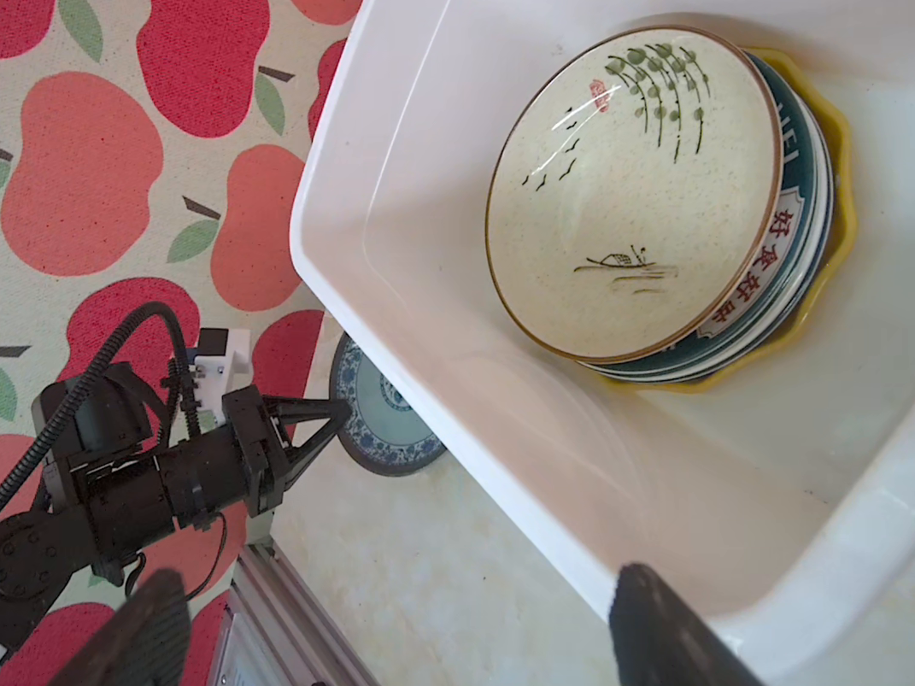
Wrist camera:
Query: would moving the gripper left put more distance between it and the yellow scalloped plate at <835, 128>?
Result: Yes
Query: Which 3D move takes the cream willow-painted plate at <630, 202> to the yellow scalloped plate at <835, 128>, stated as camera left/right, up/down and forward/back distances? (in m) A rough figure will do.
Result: 0.07 m to the right, 0.03 m up, 0.06 m back
